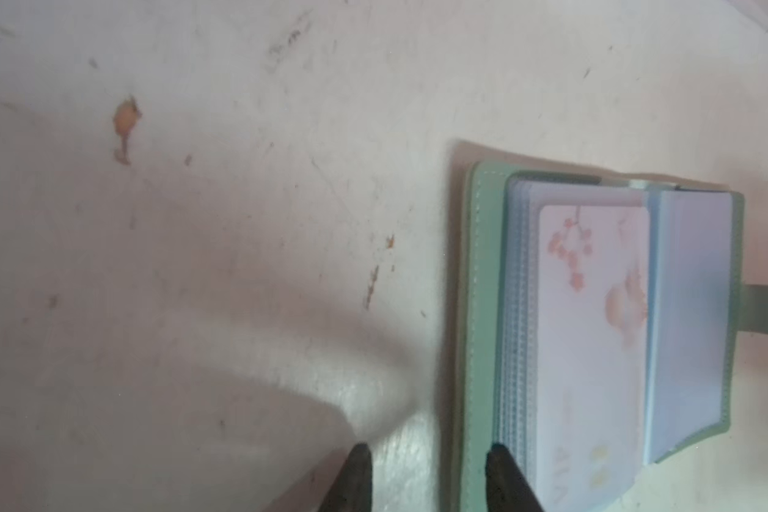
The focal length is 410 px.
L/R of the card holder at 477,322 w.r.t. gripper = right
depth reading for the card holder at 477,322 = 10.7 cm
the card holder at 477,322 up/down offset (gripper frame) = 2.2 cm up
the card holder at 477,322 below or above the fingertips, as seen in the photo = above
